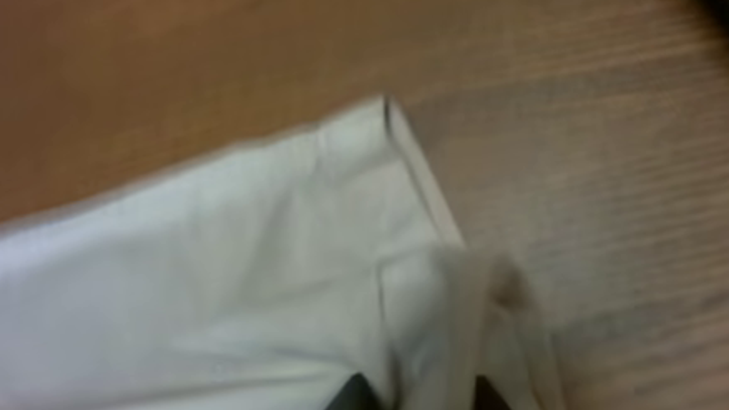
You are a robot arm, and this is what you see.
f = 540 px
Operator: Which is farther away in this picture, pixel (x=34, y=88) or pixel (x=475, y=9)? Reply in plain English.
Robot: When pixel (x=34, y=88) and pixel (x=475, y=9) are compared by camera distance, the farther is pixel (x=34, y=88).
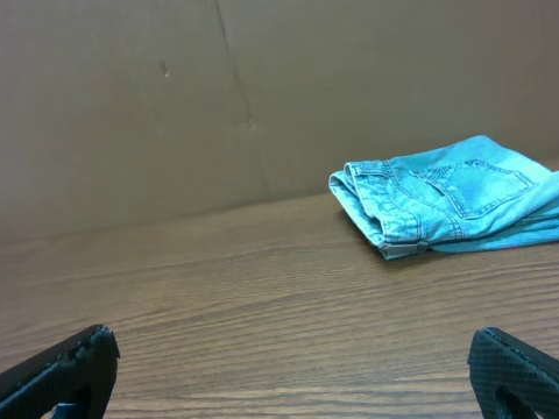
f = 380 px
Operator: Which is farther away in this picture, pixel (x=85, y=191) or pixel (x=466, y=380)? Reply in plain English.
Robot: When pixel (x=85, y=191) and pixel (x=466, y=380) are compared by camera distance, the farther is pixel (x=85, y=191).
